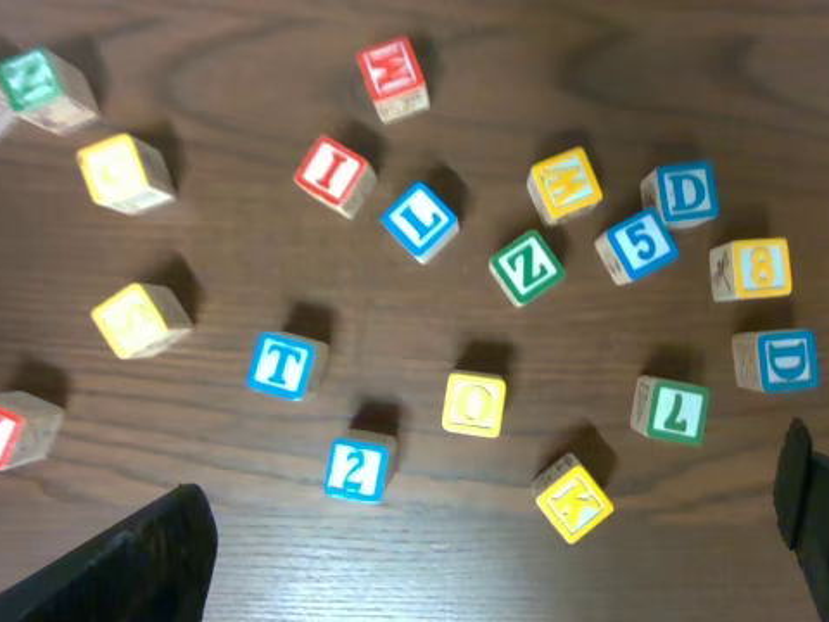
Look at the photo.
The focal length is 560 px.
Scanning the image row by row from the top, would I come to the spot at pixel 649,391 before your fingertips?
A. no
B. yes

B

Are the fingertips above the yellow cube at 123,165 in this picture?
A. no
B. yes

A

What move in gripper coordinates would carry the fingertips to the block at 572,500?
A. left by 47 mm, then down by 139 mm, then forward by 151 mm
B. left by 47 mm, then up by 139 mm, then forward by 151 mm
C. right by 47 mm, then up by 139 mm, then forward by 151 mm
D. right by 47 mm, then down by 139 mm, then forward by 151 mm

D

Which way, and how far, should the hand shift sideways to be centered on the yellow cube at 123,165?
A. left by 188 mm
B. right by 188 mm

A

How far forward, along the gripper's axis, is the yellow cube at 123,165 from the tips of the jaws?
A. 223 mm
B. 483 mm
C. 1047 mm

A

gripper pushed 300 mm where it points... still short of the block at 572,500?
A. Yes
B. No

B

